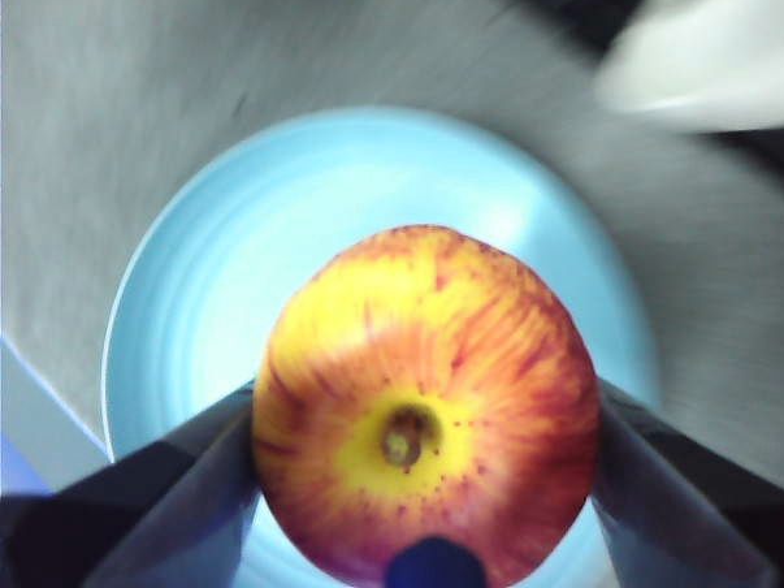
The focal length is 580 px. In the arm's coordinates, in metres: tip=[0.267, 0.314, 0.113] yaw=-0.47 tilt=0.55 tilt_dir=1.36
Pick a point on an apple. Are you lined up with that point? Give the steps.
Apple: at (428, 400)
Going straight down, the gripper lands at: (425, 387)
Gap right in the image ≈ 0.006 m
Gap up in the image ≈ 0.000 m
Image right, in the arm's axes = (cos(yaw), sin(yaw)) = (cos(-0.47), sin(-0.47)) = (0.892, -0.453)
Image up, in the arm's axes = (-sin(yaw), cos(yaw)) = (0.453, 0.892)
Move = gap right * image right + gap up * image up = 0.006 * (0.892, -0.453) + 0.000 * (0.453, 0.892) = (0.005, -0.003) m
Goal = tip + move = (0.267, 0.314) + (0.005, -0.003) = (0.272, 0.311) m
Distance to move = sqrt(0.005^2 + (-0.003)^2) = 0.006 m
Lined up (within 0.02 m)? 0.006 < 0.02, so yes
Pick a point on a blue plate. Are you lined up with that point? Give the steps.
Blue plate: at (196, 302)
Going straight down, the gripper lands at: (425, 387)
Gap right in the image ≈ -0.108 m
Gap up in the image ≈ 0.030 m
Image right, in the arm's axes = (cos(yaw), sin(yaw)) = (cos(-0.47), sin(-0.47)) = (0.892, -0.453)
Image up, in the arm's axes = (-sin(yaw), cos(yaw)) = (0.453, 0.892)
Move = gap right * image right + gap up * image up = -0.108 * (0.892, -0.453) + 0.030 * (0.453, 0.892) = (-0.083, 0.076) m
Goal = tip + move = (0.267, 0.314) + (-0.083, 0.076) = (0.184, 0.390) m
Distance to move = sqrt((-0.083)^2 + 0.076^2) = 0.113 m
Lined up (within 0.02 m)? 0.113 >= 0.02, so no
